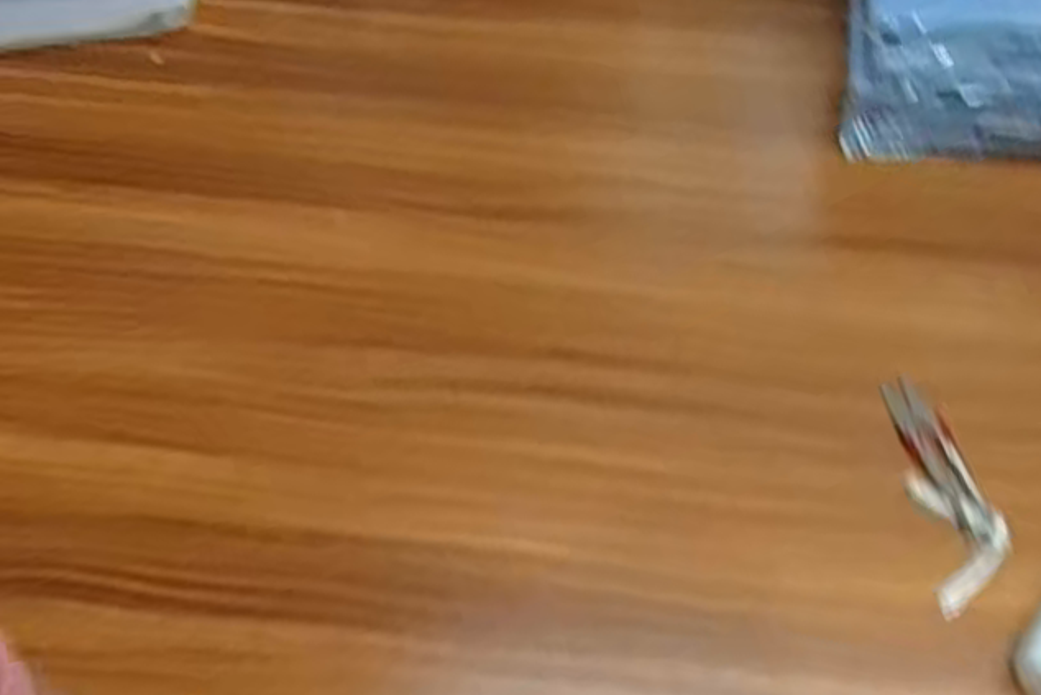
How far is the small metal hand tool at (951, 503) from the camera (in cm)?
55.9
